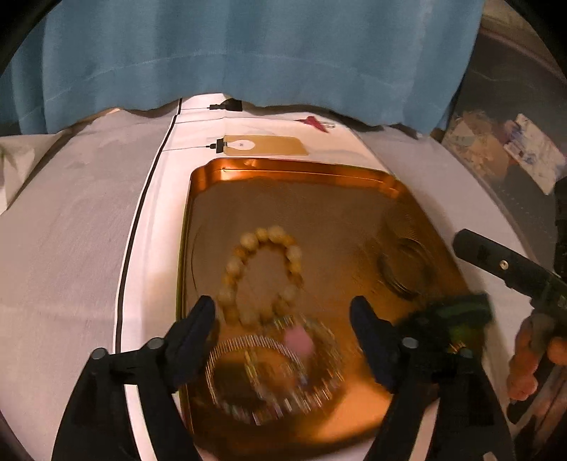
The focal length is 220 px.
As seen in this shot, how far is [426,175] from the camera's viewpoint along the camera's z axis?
1.052 feet

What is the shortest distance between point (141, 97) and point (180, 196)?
0.848 ft

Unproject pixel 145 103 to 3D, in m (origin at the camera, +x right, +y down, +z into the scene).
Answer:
(-0.237, -0.238, 0.267)

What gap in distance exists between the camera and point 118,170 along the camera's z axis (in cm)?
20.5

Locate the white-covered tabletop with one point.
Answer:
(71,231)

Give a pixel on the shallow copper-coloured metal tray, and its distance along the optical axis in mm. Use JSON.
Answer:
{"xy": [198, 213], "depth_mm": 183}

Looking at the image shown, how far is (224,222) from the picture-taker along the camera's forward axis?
0.182 metres

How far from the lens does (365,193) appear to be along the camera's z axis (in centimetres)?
24.3

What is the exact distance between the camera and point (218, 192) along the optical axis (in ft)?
0.667

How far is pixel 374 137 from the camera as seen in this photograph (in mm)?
370

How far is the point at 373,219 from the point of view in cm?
21.6

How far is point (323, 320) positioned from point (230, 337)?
0.063 meters

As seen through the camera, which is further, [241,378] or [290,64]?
[290,64]

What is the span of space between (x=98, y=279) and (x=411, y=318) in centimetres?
25.6

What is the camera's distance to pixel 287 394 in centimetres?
10.7

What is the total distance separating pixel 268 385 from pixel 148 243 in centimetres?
14.0

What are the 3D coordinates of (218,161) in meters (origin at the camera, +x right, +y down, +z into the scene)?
(-0.065, -0.081, 0.206)

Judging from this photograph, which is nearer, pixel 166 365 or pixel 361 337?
pixel 166 365

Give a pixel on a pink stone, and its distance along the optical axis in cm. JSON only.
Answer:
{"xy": [299, 342], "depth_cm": 12.8}

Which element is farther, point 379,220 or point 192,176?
point 379,220
